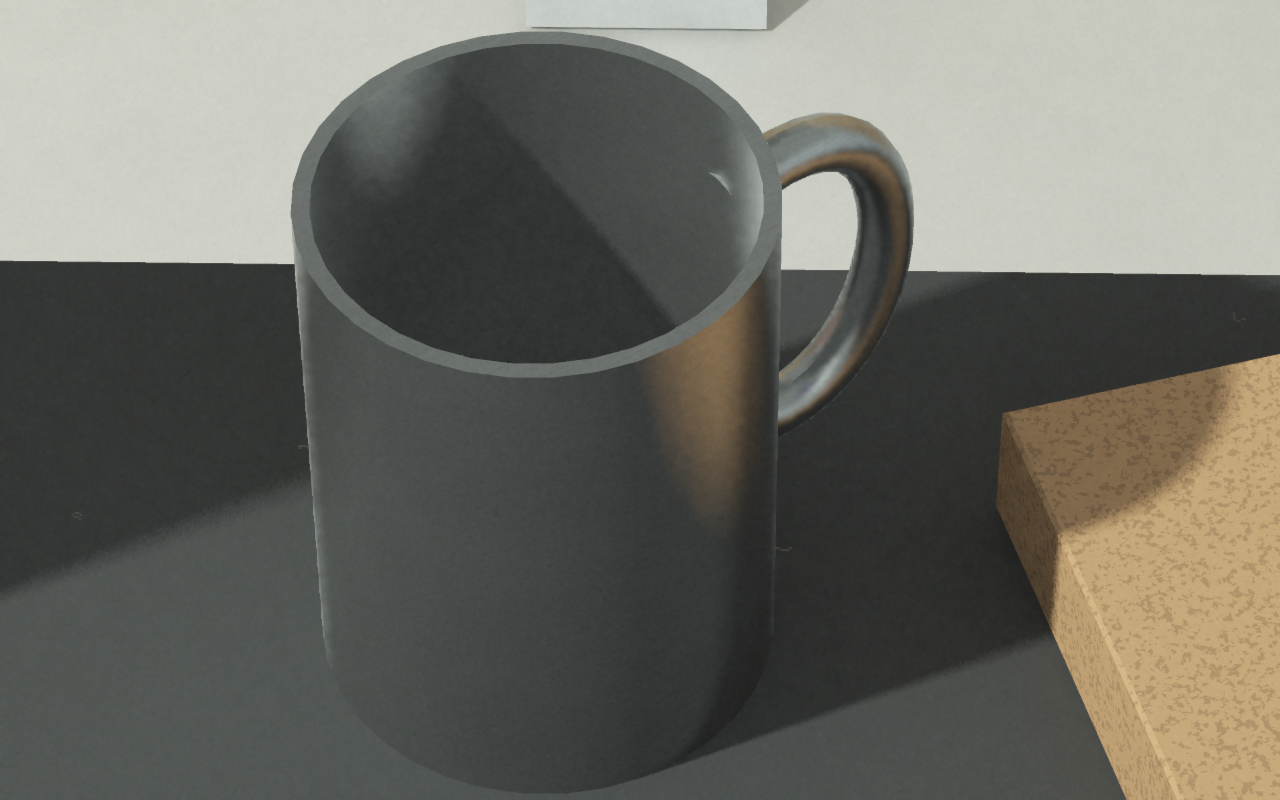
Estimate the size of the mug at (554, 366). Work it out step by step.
Physical span ≈ 12.9 cm
Edge pixels: (422, 764), (658, 53)
Apparent span = sqrt((658 - 422)^2 + (764 - 53)^2) = 749 px
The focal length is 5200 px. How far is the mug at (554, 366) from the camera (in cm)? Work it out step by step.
Distance from the camera = focal length * physical span / apparent span = 5200 * 12.9 / 749 = 89.6 cm
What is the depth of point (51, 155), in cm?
227.6
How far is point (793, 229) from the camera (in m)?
2.24
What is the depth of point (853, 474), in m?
0.93
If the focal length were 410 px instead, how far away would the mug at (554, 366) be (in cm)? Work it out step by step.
Distance from the camera = focal length * physical span / apparent span = 410 * 12.9 / 749 = 7.1 cm
